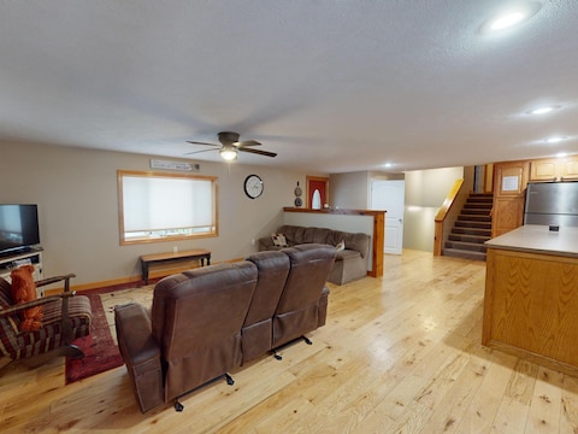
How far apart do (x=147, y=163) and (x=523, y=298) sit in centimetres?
513

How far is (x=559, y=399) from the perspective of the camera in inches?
86.8

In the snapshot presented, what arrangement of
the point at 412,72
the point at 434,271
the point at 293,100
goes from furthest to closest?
the point at 434,271 > the point at 293,100 > the point at 412,72

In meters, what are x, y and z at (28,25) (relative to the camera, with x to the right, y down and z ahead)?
(-1.22, -0.89, 1.06)

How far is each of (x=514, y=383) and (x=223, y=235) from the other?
15.1 feet

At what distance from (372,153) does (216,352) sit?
4.03m

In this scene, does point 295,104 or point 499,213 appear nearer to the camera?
point 295,104

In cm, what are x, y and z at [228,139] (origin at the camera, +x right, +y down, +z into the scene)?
(-74, -91, 302)

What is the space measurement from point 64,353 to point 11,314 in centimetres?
55

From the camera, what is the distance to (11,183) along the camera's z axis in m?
3.08

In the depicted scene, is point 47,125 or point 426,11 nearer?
point 426,11

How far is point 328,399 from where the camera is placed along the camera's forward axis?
6.47 feet

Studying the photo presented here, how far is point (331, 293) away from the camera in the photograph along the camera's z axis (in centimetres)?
417

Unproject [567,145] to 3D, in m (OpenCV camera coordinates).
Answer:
(3.94, -1.04, 4.52)

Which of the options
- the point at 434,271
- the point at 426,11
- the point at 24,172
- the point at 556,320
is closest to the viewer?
the point at 426,11

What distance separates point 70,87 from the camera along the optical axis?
66.5 inches

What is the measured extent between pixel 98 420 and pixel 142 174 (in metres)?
3.71

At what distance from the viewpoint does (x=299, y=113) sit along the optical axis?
2.53m

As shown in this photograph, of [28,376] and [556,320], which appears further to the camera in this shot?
[556,320]

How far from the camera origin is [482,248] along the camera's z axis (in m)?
6.81

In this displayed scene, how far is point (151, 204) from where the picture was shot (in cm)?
454

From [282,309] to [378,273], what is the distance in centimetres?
325

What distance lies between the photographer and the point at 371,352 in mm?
2614
